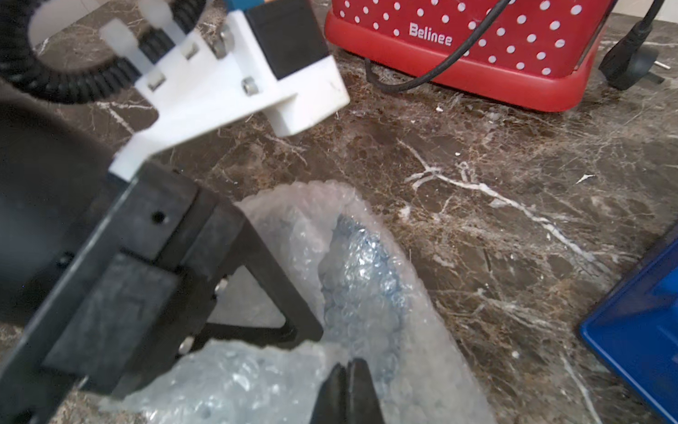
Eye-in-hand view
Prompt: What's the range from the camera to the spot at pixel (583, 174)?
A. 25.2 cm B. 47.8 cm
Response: A

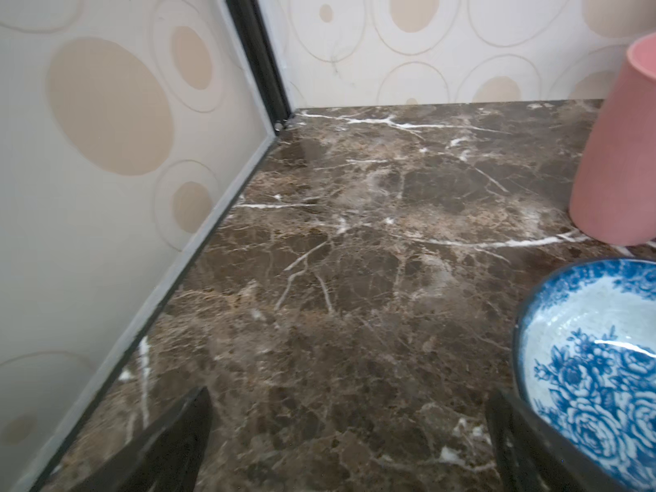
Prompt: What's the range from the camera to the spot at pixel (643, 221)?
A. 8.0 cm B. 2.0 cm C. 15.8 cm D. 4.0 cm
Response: C

